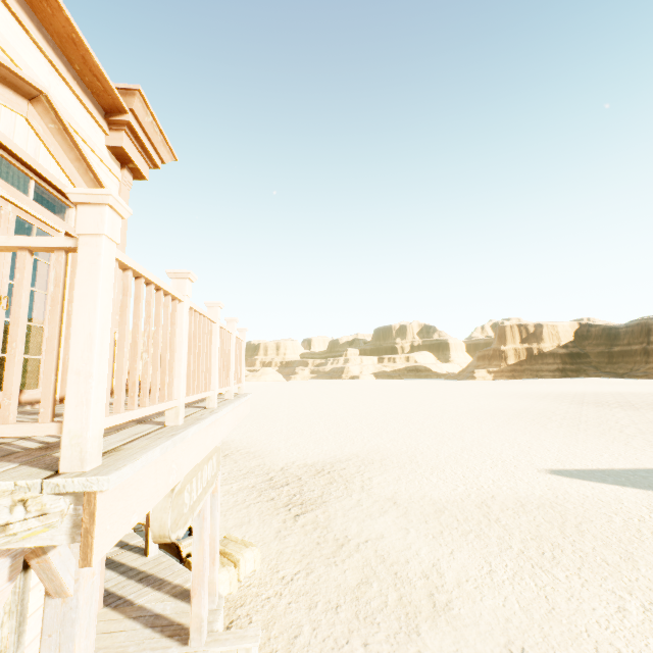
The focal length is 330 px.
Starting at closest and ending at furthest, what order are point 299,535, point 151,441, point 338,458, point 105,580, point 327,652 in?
1. point 151,441
2. point 327,652
3. point 105,580
4. point 299,535
5. point 338,458

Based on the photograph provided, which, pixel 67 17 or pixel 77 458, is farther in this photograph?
pixel 67 17

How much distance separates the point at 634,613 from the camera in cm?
498

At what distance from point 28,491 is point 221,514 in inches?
358

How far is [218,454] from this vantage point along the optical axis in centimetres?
382

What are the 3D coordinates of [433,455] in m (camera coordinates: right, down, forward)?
(4.65, 5.63, 14.25)

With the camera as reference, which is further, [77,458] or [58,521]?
[77,458]

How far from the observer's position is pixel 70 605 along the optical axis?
5.47ft

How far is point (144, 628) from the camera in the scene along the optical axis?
171 inches

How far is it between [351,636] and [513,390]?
185ft

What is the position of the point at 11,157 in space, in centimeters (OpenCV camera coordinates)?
(-321, -172, 333)

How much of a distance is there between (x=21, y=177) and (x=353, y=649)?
23.7ft

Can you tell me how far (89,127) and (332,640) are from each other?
26.1 ft

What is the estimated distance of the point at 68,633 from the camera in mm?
1648

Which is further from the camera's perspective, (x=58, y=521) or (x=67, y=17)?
(x=67, y=17)

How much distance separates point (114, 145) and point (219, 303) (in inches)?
145

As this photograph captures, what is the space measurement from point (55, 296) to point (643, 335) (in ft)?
335

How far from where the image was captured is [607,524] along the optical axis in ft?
25.5

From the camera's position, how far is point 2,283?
3168 mm

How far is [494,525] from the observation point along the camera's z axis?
25.7ft

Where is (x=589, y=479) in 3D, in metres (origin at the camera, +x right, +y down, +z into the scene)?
(8.78, 5.10, 10.91)

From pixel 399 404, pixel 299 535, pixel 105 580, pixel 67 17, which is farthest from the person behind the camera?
pixel 399 404

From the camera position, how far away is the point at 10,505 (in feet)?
3.27
